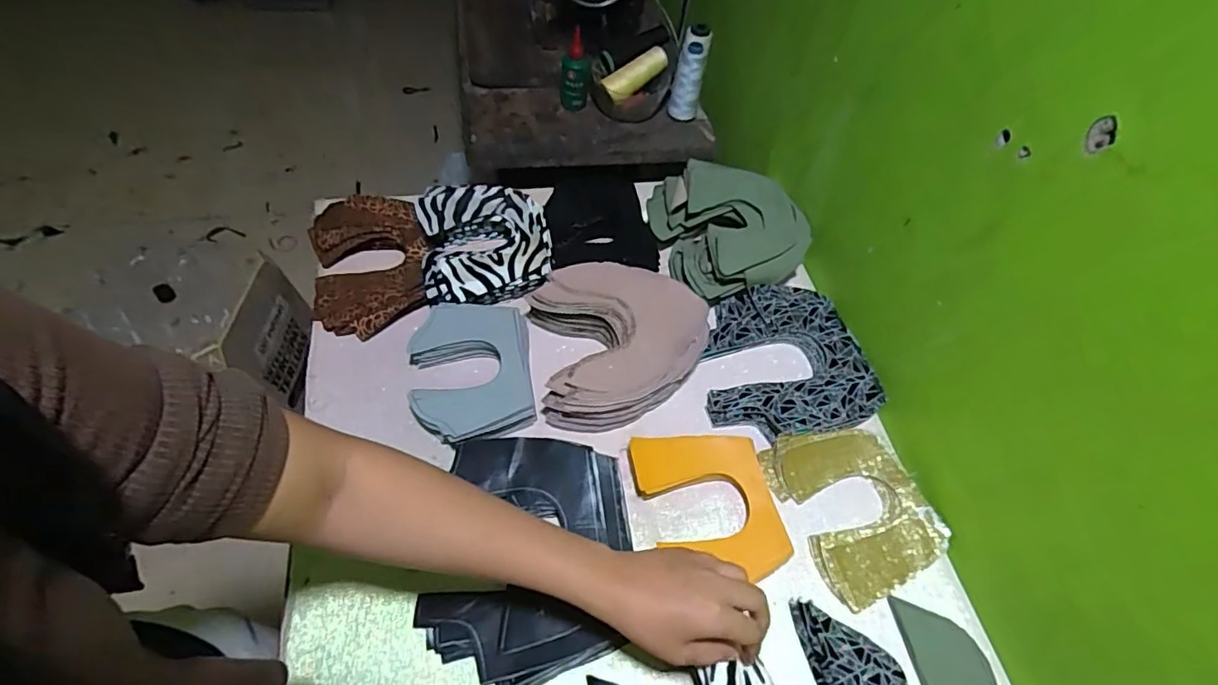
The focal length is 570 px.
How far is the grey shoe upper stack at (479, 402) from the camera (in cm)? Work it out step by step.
Opposite edges: (457, 304), (457, 443)
True span ≈ 14.6 cm
Apparent span = 443 - 304 = 139 px
Depth = focal length × true span / apparent span = 570 × 14.6 / 139 = 59.9 cm
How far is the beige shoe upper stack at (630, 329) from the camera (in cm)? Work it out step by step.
Opposite edges: (527, 316), (708, 316)
True span ≈ 19.9 cm
Apparent span = 708 - 527 = 181 px
Depth = focal length × true span / apparent span = 570 × 19.9 / 181 = 62.7 cm
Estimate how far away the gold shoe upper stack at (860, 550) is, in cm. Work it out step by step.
Opposite edges: (781, 436), (890, 593)
True span ≈ 18.9 cm
Apparent span = √((890 - 781)² + (593 - 436)²) = 191 px
Depth = focal length × true span / apparent span = 570 × 18.9 / 191 = 56.4 cm
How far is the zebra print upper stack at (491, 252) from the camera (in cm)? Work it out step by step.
Opposite edges: (422, 260), (552, 260)
True span ≈ 15.4 cm
Apparent span = 552 - 422 = 130 px
Depth = focal length × true span / apparent span = 570 × 15.4 / 130 = 67.5 cm
